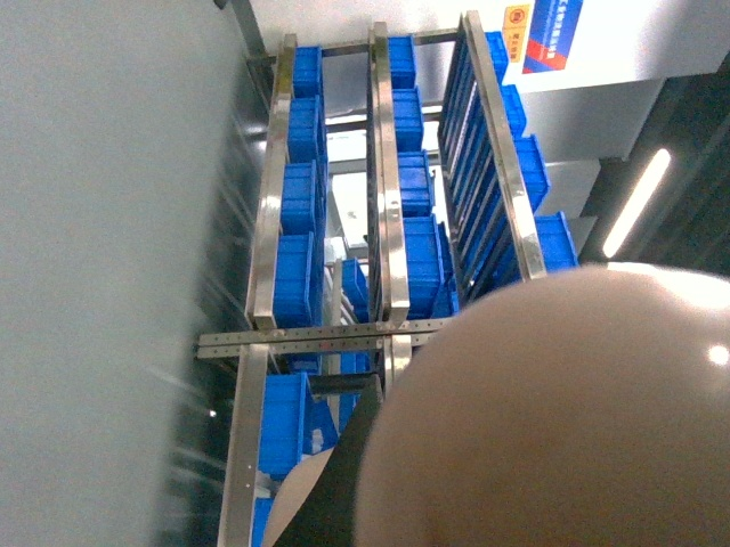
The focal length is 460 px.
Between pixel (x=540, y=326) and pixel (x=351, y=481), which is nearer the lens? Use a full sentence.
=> Comparing pixel (x=351, y=481) and pixel (x=540, y=326), the smaller distance from the camera belongs to pixel (x=540, y=326).
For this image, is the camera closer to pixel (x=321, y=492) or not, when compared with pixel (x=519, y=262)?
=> yes
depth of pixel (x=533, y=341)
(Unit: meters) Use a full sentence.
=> Pixel (x=533, y=341) appears at a camera distance of 0.066 metres.
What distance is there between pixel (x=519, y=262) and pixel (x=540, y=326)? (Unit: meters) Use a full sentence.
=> The distance of pixel (x=519, y=262) from pixel (x=540, y=326) is about 1.816 metres.
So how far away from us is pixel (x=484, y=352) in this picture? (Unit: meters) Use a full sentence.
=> The z-distance from the camera to pixel (x=484, y=352) is 0.068 metres.
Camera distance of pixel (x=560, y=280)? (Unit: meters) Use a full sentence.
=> Pixel (x=560, y=280) is at a depth of 0.073 metres.
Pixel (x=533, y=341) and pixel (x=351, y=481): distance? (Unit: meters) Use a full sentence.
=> Pixel (x=533, y=341) and pixel (x=351, y=481) sit about 0.054 metres from each other.
